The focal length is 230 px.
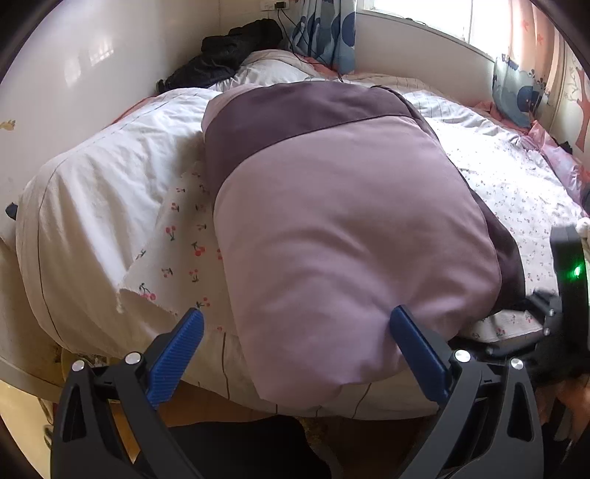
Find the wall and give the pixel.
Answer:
[74, 74]

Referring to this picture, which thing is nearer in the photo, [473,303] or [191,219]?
[473,303]

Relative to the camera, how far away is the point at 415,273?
109mm

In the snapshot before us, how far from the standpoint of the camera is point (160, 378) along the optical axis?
0.062m

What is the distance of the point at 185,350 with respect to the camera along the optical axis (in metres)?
0.087

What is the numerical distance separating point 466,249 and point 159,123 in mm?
430

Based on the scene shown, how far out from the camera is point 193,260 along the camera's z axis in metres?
0.213

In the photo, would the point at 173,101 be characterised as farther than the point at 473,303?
Yes

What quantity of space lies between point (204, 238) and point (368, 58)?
3.951ft

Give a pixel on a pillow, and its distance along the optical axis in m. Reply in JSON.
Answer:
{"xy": [269, 74], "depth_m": 0.632}

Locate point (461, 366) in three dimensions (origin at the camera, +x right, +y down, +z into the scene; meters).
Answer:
(0.056, 0.041, 0.053)

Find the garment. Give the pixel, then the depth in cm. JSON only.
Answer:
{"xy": [353, 235], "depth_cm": 11.4}

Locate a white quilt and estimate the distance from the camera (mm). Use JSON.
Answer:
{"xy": [110, 172], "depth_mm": 192}

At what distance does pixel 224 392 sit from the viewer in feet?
0.646

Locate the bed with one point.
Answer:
(96, 206)

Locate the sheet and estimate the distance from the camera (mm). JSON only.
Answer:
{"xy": [177, 254], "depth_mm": 207}

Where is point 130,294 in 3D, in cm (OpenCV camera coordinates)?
(-14.5, 4.3, 15.9)

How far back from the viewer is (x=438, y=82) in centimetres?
81.3

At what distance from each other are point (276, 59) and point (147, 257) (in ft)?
2.924

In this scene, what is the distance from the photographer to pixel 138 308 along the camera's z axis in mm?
164

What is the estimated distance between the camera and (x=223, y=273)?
21.2cm

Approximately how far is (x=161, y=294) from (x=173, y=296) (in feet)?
0.039
